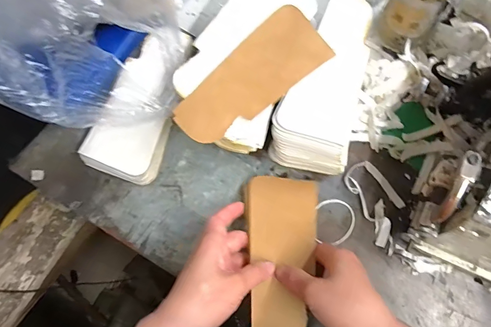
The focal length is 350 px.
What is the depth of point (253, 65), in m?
0.35
